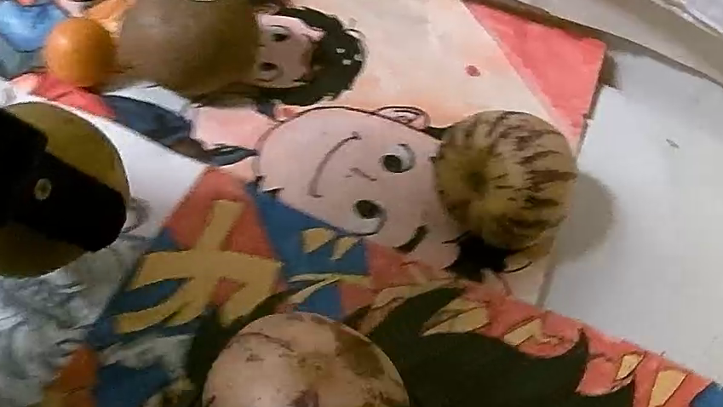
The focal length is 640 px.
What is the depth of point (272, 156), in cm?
26.5
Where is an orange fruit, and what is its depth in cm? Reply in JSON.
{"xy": [79, 50], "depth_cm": 27.2}
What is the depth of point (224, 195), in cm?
24.7
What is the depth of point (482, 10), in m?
0.306
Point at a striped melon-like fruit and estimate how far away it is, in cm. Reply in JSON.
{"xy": [505, 169], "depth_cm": 20.7}
